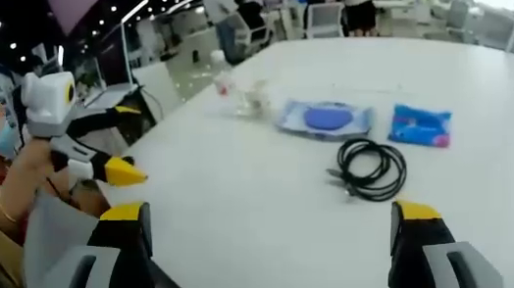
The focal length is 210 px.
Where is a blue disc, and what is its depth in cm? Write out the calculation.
Location: (322, 119)
Endpoints: (304, 118), (352, 120)
Size in the image = sqrt((352 - 304)^2 + (120 - 118)^2) = 48 px
Physical size: about 10.5 cm
Depth = focal length * physical size / size in the image = 210 * 10.5 / 48 = 45.9 cm
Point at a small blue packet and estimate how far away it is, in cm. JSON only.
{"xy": [414, 125], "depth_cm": 32.9}
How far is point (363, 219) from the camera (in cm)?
23.2
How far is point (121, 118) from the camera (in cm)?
27.3
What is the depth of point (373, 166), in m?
0.30
